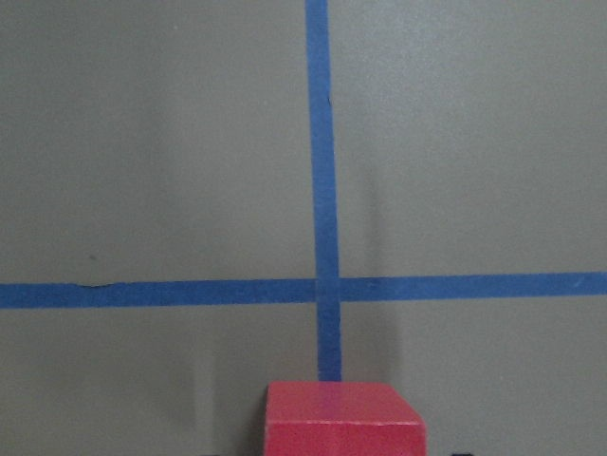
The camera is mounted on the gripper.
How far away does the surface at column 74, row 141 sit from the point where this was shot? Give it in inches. Roughly 7.3 in.
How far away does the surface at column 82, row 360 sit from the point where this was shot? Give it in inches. Roughly 7.0 in.
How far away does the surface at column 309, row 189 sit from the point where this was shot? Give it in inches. Roughly 7.5 in.
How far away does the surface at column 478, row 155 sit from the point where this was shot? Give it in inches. Roughly 7.7 in.
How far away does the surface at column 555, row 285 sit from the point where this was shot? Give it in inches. Roughly 7.5 in.
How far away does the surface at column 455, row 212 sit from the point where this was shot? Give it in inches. Roughly 7.6 in.
